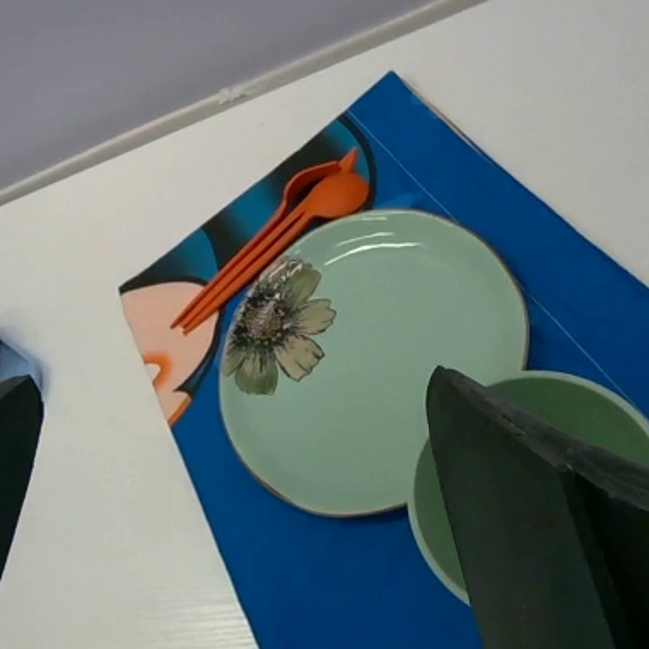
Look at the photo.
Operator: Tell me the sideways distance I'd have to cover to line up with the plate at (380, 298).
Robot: 86 mm to the right.
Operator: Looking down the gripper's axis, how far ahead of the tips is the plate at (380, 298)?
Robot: Around 200 mm.
